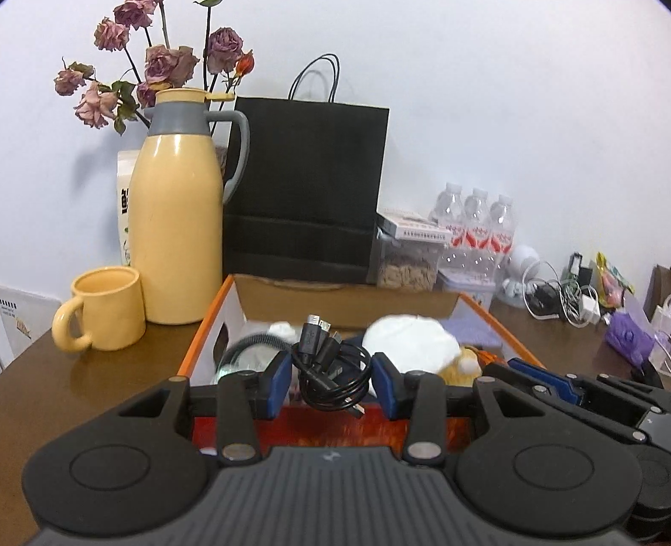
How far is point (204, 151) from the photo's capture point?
1.175ft

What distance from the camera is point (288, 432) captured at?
0.200 metres

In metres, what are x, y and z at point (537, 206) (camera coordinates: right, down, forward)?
(0.466, -0.157, 0.616)

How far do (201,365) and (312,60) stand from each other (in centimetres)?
55.8

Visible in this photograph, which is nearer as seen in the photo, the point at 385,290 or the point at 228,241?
the point at 385,290

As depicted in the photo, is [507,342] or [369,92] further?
[369,92]

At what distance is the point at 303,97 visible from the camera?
0.533 metres

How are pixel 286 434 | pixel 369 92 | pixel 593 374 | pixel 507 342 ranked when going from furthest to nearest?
pixel 369 92 > pixel 593 374 > pixel 507 342 > pixel 286 434

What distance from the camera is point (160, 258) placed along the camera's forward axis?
13.91 inches

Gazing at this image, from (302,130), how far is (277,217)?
0.145 meters

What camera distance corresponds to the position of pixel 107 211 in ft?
1.900

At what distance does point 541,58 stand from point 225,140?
0.741 meters

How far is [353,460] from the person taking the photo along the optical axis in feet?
0.177

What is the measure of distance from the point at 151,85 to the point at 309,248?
0.358 meters

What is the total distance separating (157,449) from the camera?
0.052 metres

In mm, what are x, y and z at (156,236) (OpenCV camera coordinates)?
(-219, -46, 345)

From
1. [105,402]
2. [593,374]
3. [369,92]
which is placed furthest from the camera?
[369,92]

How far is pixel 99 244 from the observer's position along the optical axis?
602 millimetres

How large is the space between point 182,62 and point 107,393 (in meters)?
0.423

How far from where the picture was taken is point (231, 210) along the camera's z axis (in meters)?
0.492

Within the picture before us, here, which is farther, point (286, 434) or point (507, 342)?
point (507, 342)

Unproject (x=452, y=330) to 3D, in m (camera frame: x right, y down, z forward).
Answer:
(0.137, 0.066, 0.349)

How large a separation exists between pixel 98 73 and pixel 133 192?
1.593 feet
